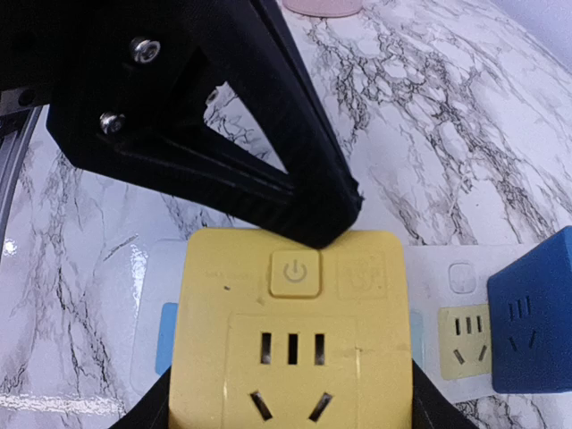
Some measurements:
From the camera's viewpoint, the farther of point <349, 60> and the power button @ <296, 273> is point <349, 60>.
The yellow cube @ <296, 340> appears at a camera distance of 6.8 cm.
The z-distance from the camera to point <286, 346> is 6.6 cm.
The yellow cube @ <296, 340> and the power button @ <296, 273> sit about 1.6 cm from each other.
